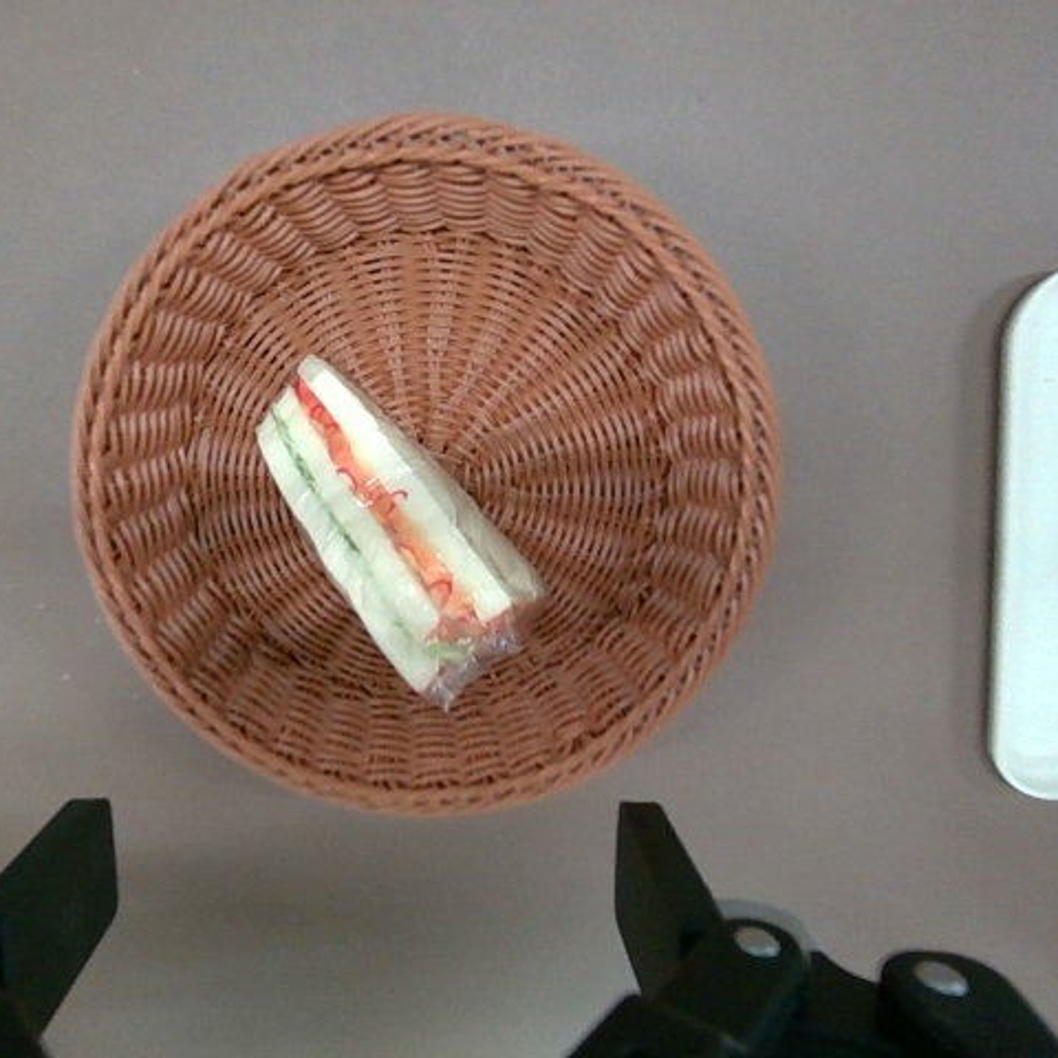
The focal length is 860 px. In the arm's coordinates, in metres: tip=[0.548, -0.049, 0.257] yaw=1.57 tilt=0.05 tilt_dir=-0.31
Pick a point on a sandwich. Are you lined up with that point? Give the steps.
Sandwich: at (389, 538)
Spot straight below the gripper: (404, 608)
Gap right in the image ≈ -0.007 m
Gap up in the image ≈ 0.020 m
Image right, in the arm's axes = (cos(yaw), sin(yaw)) = (cos(1.57), sin(1.57)) = (0.001, 1.000)
Image up, in the arm's axes = (-sin(yaw), cos(yaw)) = (-1.000, 0.001)
Move = gap right × image right + gap up × image up = -0.007 × (0.001, 1.000) + 0.020 × (-1.000, 0.001) = (-0.020, -0.007) m
New position = tip + move = (0.548, -0.049) + (-0.020, -0.007) = (0.528, -0.056) m
Length of the move = √((-0.020)² + (-0.007)²) = 0.021 m
Lined up (within 0.02 m)? 0.021 ≥ 0.02, so no
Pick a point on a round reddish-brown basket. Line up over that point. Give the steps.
Round reddish-brown basket: at (653, 397)
Spot straight below the gripper: (404, 608)
Gap right in the image ≈ 0.109 m
Gap up in the image ≈ 0.066 m
Image right, in the arm's axes = (cos(yaw), sin(yaw)) = (cos(1.57), sin(1.57)) = (0.001, 1.000)
Image up, in the arm's axes = (-sin(yaw), cos(yaw)) = (-1.000, 0.001)
Move = gap right × image right + gap up × image up = 0.109 × (0.001, 1.000) + 0.066 × (-1.000, 0.001) = (-0.066, 0.109) m
New position = tip + move = (0.548, -0.049) + (-0.066, 0.109) = (0.482, 0.060) m
Length of the move = √((-0.066)² + 0.109²) = 0.127 m
Lined up before moving (within 0.02 m)? 0.127 ≥ 0.02, so no
